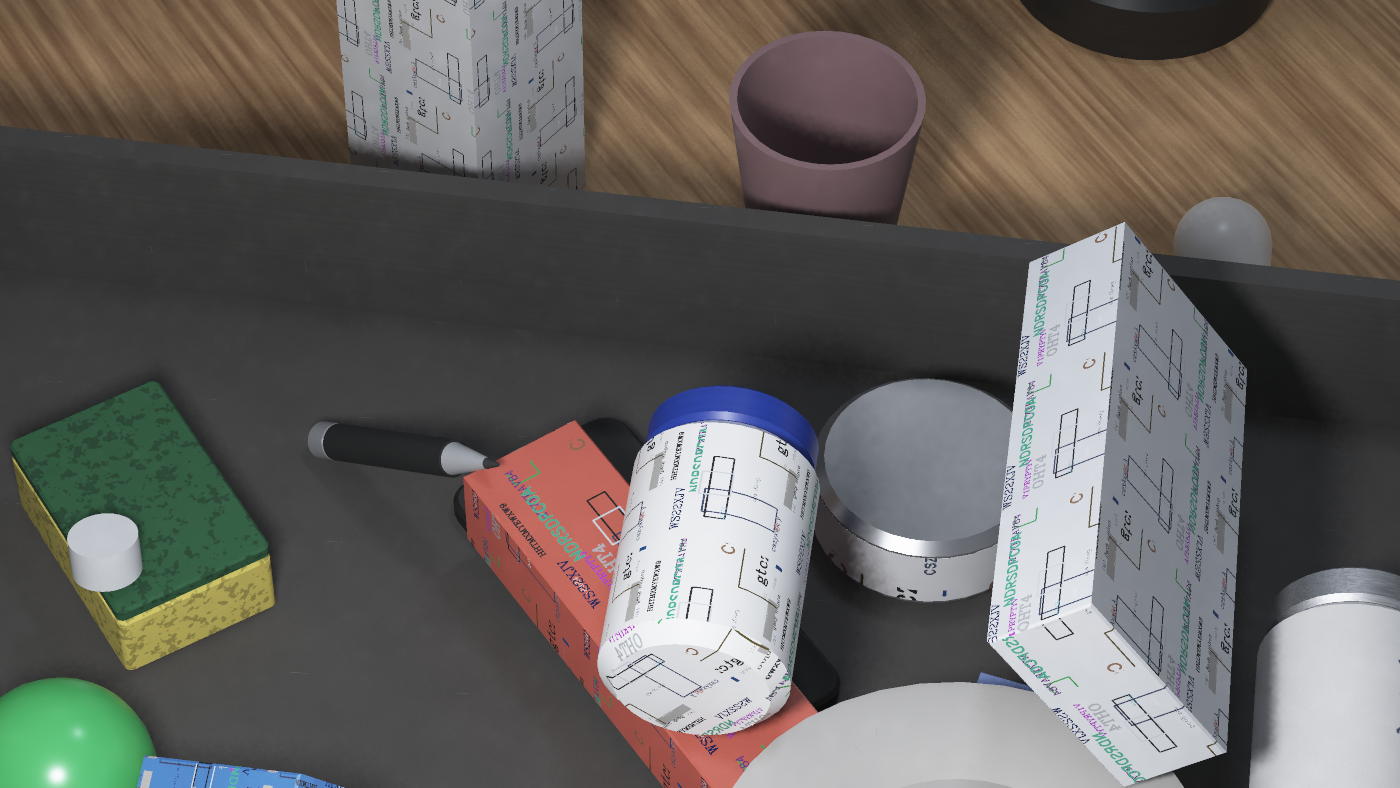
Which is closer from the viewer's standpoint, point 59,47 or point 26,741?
point 26,741

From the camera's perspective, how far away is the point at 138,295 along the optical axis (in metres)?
1.50

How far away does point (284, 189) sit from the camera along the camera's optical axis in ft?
4.75

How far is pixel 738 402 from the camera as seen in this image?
131.6cm

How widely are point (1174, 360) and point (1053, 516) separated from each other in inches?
4.12

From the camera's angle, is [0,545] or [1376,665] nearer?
[1376,665]

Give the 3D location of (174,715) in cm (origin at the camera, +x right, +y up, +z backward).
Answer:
(-18.7, -11.4, -136.7)

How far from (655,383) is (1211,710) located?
30.1 cm

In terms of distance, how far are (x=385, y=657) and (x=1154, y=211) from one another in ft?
1.22

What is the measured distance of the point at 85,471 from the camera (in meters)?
1.39

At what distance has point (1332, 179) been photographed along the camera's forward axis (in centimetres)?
154.9

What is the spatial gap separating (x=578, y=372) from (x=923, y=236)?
148 millimetres

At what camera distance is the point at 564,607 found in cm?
134.4

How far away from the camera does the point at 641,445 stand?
1440 millimetres

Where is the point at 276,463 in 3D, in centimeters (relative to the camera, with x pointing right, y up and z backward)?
(-15.9, -2.6, -144.3)

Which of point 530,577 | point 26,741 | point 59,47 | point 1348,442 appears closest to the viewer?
point 26,741

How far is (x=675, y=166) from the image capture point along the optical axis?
155.0 centimetres
